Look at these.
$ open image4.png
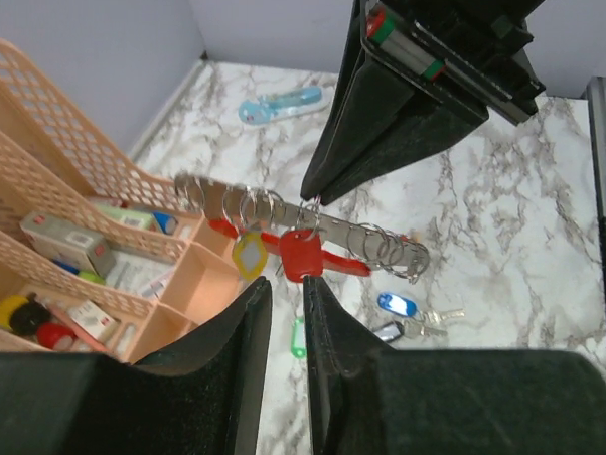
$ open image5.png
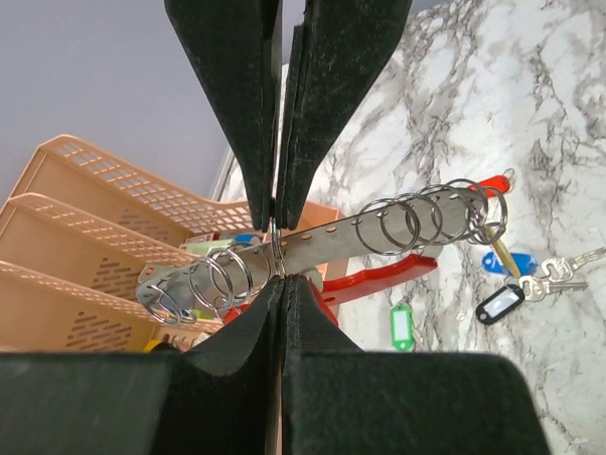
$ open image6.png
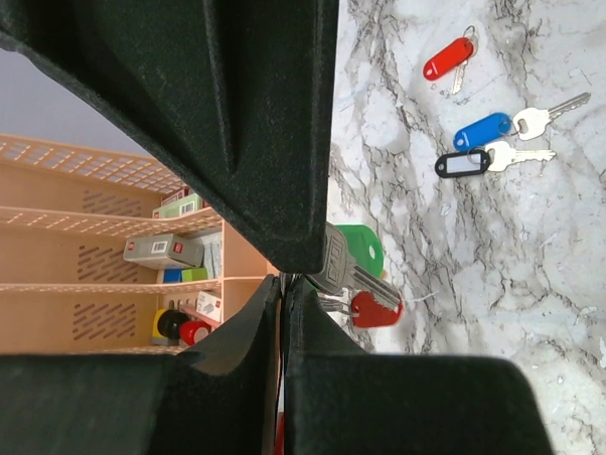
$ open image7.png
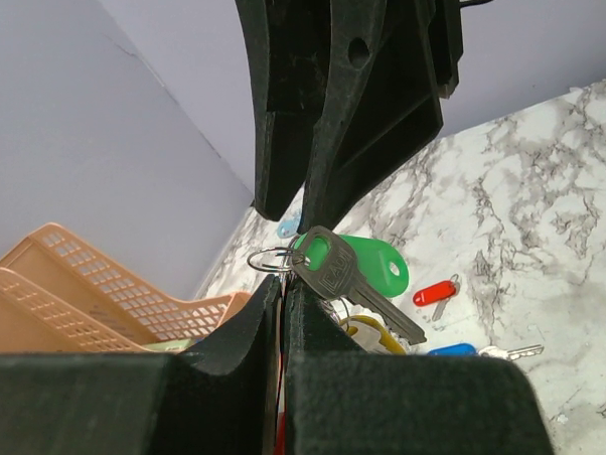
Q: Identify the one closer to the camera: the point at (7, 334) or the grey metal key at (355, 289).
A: the grey metal key at (355, 289)
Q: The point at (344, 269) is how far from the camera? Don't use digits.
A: twelve centimetres
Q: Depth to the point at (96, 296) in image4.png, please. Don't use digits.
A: forty-nine centimetres
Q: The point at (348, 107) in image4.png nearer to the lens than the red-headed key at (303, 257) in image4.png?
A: yes
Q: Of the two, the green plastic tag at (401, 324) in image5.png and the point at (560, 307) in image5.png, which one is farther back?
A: the green plastic tag at (401, 324) in image5.png
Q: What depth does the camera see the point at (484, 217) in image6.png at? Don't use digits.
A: thirty-three centimetres
